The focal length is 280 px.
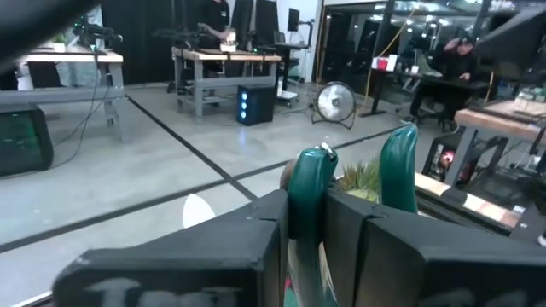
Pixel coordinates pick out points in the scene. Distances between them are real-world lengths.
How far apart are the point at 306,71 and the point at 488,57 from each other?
16.248 ft

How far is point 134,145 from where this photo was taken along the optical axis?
271.9 cm

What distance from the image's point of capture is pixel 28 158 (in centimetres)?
210.8

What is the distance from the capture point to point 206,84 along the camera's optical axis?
3246 mm

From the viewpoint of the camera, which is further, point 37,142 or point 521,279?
point 37,142

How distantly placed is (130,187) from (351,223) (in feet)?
7.508

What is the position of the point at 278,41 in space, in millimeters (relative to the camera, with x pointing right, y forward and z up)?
(56, 4148, 1731)

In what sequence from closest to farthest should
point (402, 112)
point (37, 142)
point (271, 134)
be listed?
point (37, 142) < point (271, 134) < point (402, 112)

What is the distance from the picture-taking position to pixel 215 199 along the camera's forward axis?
79.34 inches

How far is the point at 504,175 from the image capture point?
7.139 ft

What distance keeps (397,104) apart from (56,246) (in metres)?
4.428

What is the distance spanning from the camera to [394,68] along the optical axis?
11.829 feet

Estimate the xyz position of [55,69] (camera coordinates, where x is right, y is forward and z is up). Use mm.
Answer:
(-2140, 2660, 846)

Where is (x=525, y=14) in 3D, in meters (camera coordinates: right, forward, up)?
(0.210, 0.229, 0.118)

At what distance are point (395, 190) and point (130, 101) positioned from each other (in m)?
4.589

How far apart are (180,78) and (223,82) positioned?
26.13 inches

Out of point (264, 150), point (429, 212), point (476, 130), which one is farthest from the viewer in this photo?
point (264, 150)

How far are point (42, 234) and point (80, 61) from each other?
1647 mm

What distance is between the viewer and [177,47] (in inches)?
136.54

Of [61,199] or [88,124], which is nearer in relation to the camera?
[61,199]

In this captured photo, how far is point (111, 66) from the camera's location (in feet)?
8.603

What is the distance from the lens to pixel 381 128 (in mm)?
3827

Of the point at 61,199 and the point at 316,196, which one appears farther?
the point at 61,199
